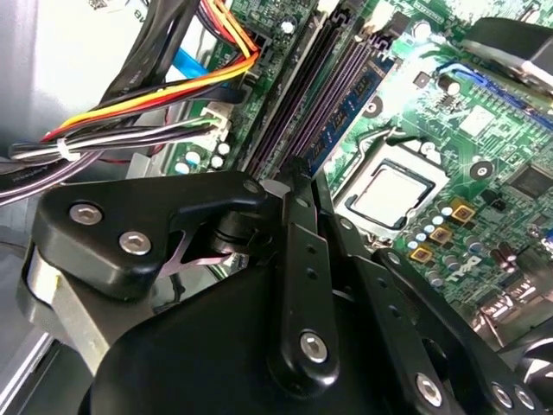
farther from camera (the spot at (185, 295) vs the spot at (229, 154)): the spot at (185, 295)
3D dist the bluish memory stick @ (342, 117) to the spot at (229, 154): 6cm
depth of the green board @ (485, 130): 18cm
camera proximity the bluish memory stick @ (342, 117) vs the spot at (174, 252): the spot at (174, 252)
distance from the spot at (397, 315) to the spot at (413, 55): 12cm
